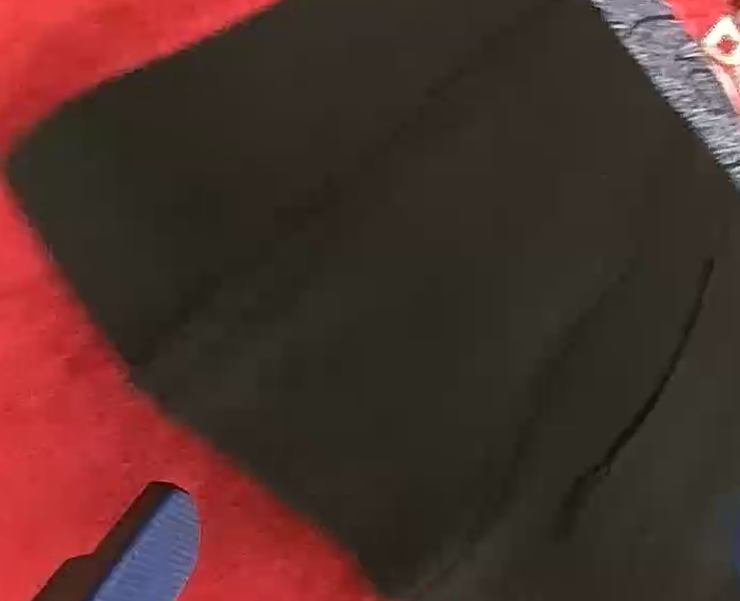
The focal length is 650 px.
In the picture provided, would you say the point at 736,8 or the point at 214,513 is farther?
the point at 736,8

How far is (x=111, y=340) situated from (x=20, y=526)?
0.050m

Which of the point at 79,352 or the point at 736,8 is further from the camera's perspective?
the point at 736,8

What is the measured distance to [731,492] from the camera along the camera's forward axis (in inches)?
7.56

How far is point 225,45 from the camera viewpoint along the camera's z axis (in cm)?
16.1

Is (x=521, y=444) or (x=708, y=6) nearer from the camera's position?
(x=521, y=444)

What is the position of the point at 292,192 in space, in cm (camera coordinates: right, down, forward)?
(-2.0, -2.7, 16.0)

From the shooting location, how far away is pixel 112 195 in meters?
0.146

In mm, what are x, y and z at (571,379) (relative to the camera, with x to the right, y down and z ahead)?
(57, 23, 176)

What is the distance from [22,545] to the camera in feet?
0.424

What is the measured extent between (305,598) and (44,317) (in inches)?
3.62

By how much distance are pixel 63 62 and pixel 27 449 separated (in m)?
0.094

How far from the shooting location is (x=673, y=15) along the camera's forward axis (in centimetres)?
21.7

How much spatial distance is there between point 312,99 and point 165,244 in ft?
0.179

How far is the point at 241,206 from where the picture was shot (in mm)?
156

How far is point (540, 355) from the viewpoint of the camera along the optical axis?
0.174m

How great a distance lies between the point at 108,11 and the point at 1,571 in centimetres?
14.1

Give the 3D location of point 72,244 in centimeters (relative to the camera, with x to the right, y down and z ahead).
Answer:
(-7.2, -1.3, 14.3)

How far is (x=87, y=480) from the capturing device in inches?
5.42

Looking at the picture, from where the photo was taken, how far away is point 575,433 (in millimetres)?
174

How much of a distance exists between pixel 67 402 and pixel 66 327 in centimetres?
1.7
